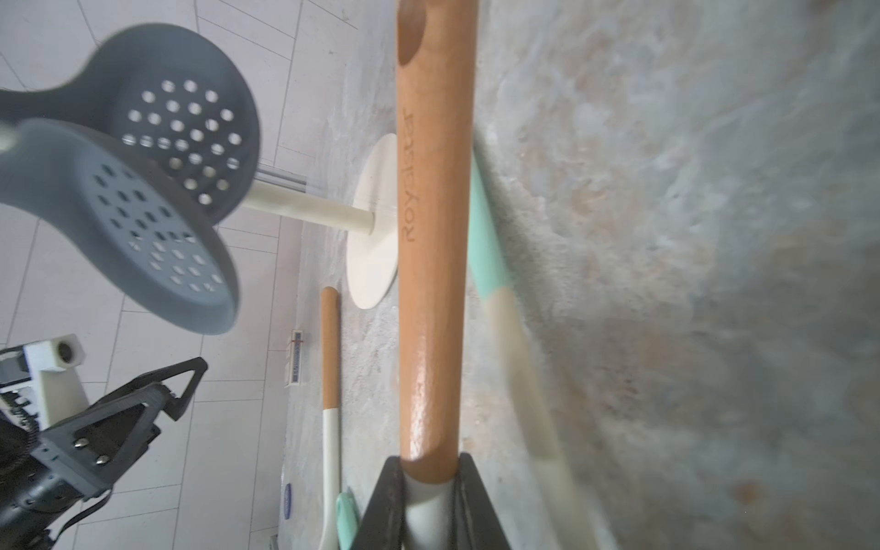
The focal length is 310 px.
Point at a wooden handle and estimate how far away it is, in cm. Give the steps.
Location: (432, 180)
Endpoints: (399, 241), (466, 241)
Apparent size = 466 - 399 = 67 px
Real size ≈ 1.5 cm
Depth = focal length · real size / apparent size = 310 · 1.5 / 67 = 6.9 cm
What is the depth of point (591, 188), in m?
0.107
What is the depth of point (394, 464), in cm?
7.4
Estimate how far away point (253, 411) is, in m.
0.668
